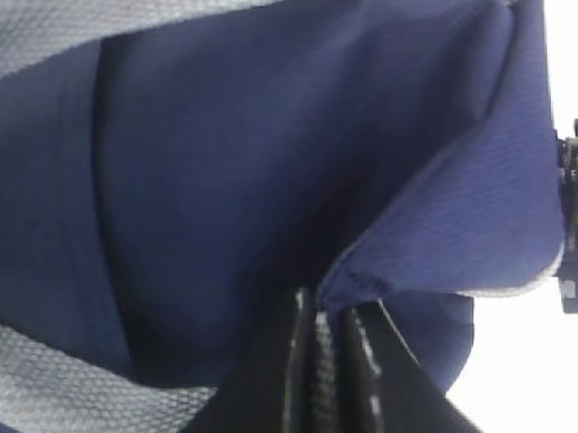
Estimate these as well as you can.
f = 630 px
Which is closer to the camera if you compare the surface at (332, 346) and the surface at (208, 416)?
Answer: the surface at (208, 416)
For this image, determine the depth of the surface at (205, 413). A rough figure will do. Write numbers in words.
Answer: eight centimetres
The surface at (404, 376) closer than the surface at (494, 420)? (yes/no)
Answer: yes
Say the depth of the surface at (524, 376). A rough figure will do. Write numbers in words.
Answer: forty-nine centimetres
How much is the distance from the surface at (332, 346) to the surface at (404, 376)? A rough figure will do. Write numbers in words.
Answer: two centimetres
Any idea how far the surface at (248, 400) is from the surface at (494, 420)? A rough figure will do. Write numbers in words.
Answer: forty-three centimetres
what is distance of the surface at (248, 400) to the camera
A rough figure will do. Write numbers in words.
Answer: eight centimetres
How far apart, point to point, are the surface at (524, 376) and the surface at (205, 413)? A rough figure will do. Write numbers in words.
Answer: forty-seven centimetres
